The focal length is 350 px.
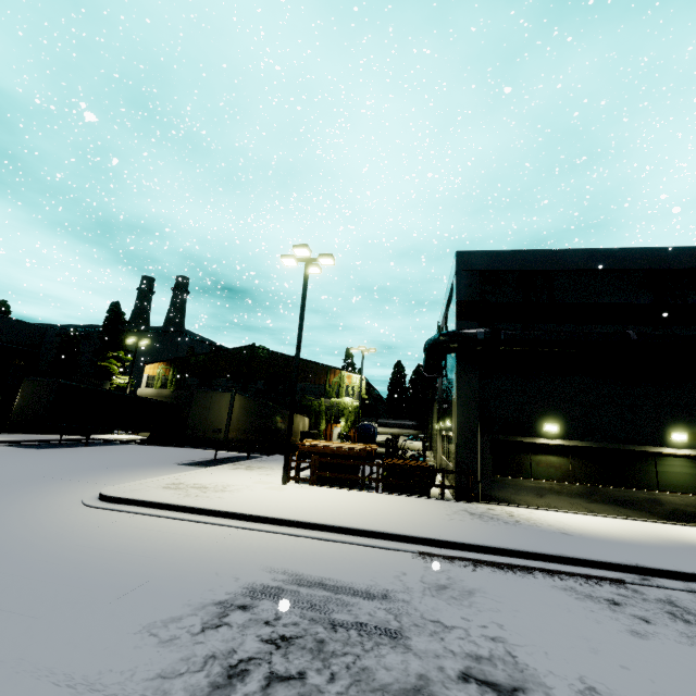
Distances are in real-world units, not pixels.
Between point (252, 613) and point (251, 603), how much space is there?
0.97 ft

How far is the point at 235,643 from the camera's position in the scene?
173 inches

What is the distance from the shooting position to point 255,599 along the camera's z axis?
5.48 meters

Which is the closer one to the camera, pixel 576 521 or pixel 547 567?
pixel 547 567

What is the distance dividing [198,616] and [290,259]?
44.1 ft

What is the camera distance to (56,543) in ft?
23.4

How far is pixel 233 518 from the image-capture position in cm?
940

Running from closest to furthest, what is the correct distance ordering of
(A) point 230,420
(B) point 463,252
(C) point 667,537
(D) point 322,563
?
(D) point 322,563 < (C) point 667,537 < (B) point 463,252 < (A) point 230,420

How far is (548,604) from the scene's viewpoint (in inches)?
239

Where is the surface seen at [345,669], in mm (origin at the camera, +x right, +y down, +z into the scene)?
(-32, 3759, 4070)

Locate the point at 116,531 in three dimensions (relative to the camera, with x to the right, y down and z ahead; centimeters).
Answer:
(-537, 426, 809)

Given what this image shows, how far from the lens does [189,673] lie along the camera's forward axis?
383 centimetres

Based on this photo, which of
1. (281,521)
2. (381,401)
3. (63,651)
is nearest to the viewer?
(63,651)

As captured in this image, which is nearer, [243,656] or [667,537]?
[243,656]

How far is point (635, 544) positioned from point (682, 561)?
1.19m

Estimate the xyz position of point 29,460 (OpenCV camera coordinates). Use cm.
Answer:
(-1530, 541, 1673)

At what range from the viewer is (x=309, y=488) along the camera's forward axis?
13.5 meters

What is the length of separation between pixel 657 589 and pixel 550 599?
276 centimetres

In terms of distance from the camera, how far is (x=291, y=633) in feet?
15.4

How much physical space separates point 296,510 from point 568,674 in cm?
721

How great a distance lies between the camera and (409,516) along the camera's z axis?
10.4 meters

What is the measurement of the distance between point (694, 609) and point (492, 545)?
345 centimetres

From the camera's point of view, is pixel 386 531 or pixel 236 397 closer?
pixel 386 531
